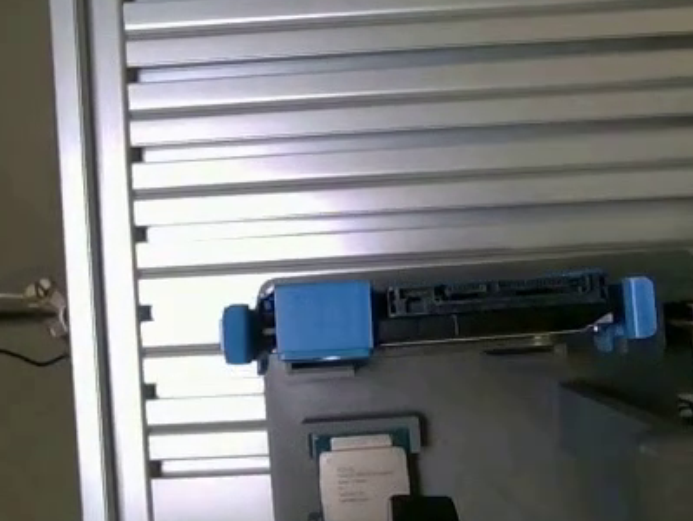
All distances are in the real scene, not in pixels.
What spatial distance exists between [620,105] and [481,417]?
168 mm

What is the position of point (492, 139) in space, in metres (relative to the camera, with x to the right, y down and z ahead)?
(0.072, -0.059, 0.342)

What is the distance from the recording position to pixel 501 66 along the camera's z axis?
0.344 m

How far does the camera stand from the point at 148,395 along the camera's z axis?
1.141 feet

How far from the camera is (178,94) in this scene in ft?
1.160

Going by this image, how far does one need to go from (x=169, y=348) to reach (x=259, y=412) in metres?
0.057

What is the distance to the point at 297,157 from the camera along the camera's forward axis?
0.348 m

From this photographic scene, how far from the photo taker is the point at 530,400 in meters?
0.326

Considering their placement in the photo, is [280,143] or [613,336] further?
[280,143]

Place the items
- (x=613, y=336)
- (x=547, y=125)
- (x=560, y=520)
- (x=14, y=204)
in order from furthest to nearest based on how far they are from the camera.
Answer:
(x=14, y=204), (x=547, y=125), (x=560, y=520), (x=613, y=336)

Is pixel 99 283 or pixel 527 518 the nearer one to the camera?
pixel 527 518

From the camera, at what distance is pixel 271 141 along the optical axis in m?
0.350

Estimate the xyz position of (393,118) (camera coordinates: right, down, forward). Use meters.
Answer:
(0.023, -0.069, 0.346)

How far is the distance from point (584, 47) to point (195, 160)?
20.0 cm

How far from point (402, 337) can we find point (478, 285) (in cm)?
2.5

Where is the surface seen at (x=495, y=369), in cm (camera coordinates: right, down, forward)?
(7.3, 5.3, 32.8)

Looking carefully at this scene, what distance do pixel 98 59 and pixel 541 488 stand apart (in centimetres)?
30.7

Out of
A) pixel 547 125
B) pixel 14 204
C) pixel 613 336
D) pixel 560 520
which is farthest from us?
pixel 14 204

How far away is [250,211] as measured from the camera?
1.141 feet

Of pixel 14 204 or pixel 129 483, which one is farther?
pixel 14 204

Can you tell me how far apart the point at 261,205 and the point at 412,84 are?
3.77 inches

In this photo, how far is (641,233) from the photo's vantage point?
0.335 meters

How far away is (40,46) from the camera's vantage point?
1.248m
